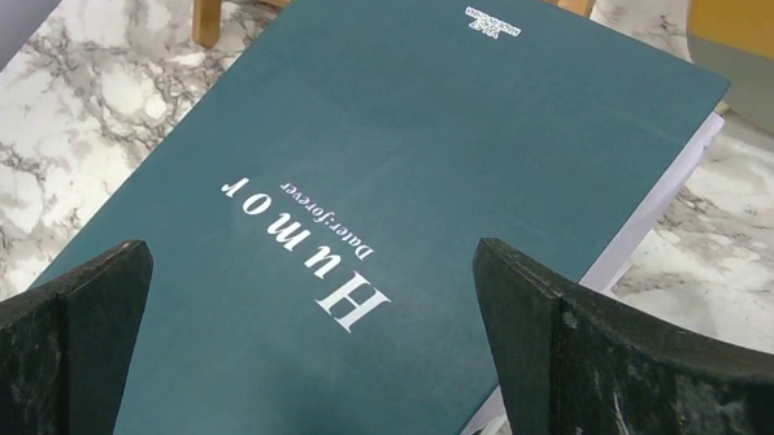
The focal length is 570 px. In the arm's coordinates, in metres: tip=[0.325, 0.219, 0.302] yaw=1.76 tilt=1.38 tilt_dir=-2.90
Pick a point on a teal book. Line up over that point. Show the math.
Teal book: pixel (434, 116)
Spot straight below the gripper: (356, 300)
Gap right in the picture ~ 0.033 m
Gap up in the picture ~ 0.067 m
Picture right, in the arm's axes = (cos(yaw), sin(yaw)) = (cos(1.76), sin(1.76)) = (-0.188, 0.982)
Picture up, in the arm's axes = (-sin(yaw), cos(yaw)) = (-0.982, -0.188)
Move = gap right * picture right + gap up * picture up = 0.033 * (-0.188, 0.982) + 0.067 * (-0.982, -0.188) = (-0.072, 0.020) m
Target = tip + move = (0.325, 0.219) + (-0.072, 0.020) = (0.253, 0.239) m
Length of the move = sqrt((-0.072)**2 + 0.020**2) = 0.075 m
Lined up before the move (within 0.02 m)? 0.075 >= 0.02, so no
